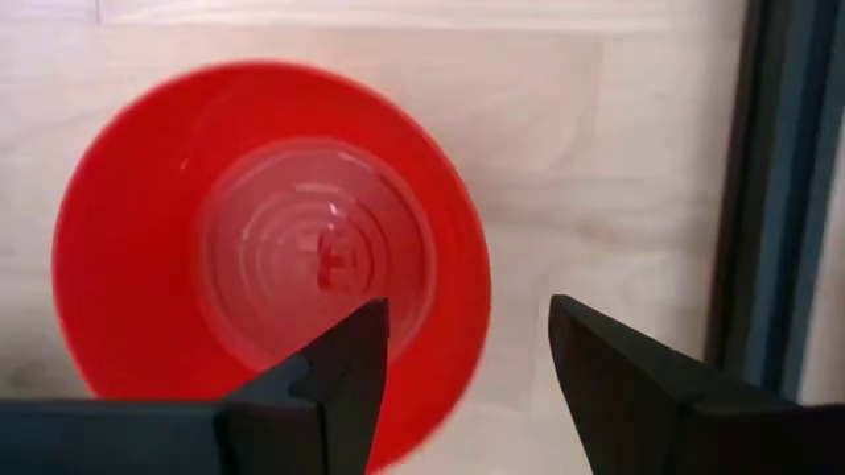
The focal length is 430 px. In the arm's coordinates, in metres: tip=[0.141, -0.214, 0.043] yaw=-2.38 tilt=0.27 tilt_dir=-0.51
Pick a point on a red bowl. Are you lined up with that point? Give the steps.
Red bowl: pixel (266, 205)
Where the gripper would land: (464, 285)
Gap right in the picture ~ -0.070 m
Gap up in the picture ~ 0.027 m
Picture right, in the arm's axes = (cos(yaw), sin(yaw)) = (cos(-2.38), sin(-2.38)) = (-0.724, -0.690)
Picture up, in the arm's axes = (-sin(yaw), cos(yaw)) = (0.690, -0.724)
Move = gap right * picture right + gap up * picture up = -0.070 * (-0.724, -0.690) + 0.027 * (0.690, -0.724) = (0.069, 0.029) m
Goal = tip + move = (0.141, -0.214) + (0.069, 0.029) = (0.210, -0.185) m
Length of the move = sqrt(0.069**2 + 0.029**2) = 0.075 m
Lined up (within 0.02 m)? 0.075 >= 0.02, so no
